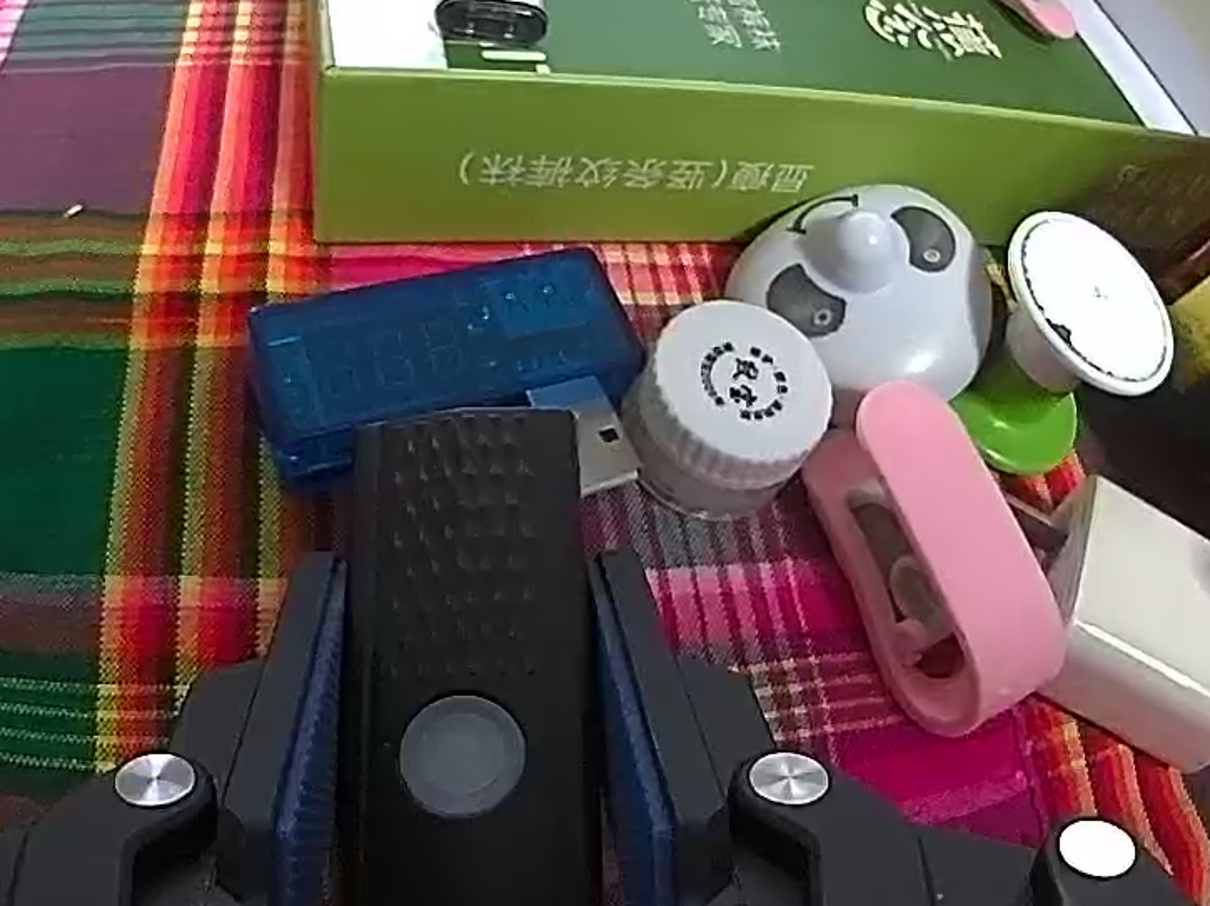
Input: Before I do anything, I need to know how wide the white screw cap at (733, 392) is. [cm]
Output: I'd say 2.5 centimetres.
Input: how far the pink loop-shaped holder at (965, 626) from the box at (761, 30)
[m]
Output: approx 0.146 metres
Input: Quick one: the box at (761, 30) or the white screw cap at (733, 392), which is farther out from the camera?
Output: That's the box.
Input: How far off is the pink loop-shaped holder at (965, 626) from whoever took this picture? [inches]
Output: It's 4.4 inches away.
